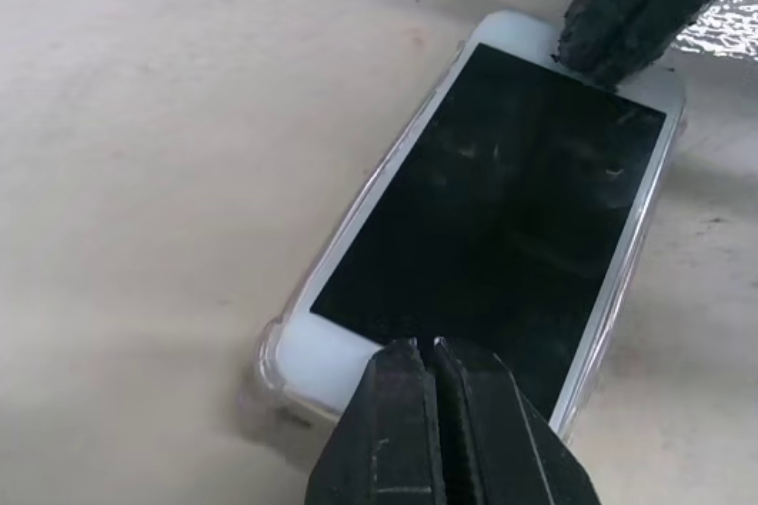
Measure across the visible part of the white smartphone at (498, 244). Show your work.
True span ≈ 6.0 cm
Opposite edges: (362, 192), (623, 292)
Span in pixels = √((623 − 362)² + (292 − 192)²) = 280 px
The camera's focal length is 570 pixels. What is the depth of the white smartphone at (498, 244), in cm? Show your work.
Distance = focal length × true span ÷ span in pixels = 570 × 6.0 ÷ 280 = 12.2 cm
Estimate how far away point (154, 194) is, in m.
0.13
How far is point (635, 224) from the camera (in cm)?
12.9
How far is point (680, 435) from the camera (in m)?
0.11
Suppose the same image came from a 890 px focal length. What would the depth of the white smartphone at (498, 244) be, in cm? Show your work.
Distance = focal length × true span ÷ span in pixels = 890 × 6.0 ÷ 280 = 19.1 cm
